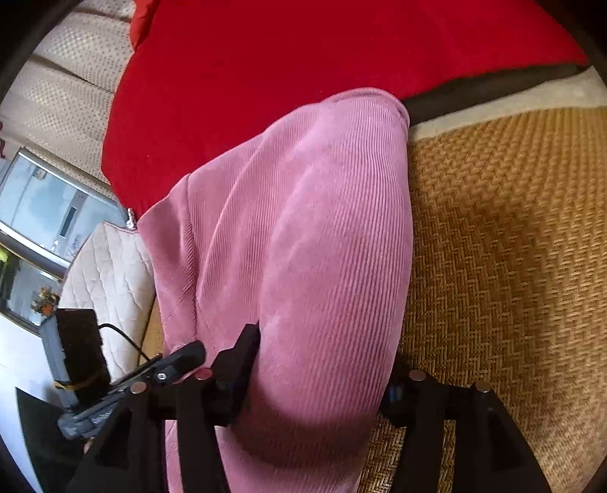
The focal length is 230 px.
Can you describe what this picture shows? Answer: A black gripper is positioned around a piece of pink ribbed fabric, with a red cloth item and a tan woven surface behind it.
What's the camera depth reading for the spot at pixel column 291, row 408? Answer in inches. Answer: 2.9 inches
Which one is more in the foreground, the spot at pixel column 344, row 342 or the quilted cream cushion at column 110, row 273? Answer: the spot at pixel column 344, row 342
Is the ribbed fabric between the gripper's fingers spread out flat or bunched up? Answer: bunched up
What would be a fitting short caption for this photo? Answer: Gripper at work on soft fabric
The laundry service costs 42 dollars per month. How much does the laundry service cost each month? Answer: It costs 42 dollars per month.
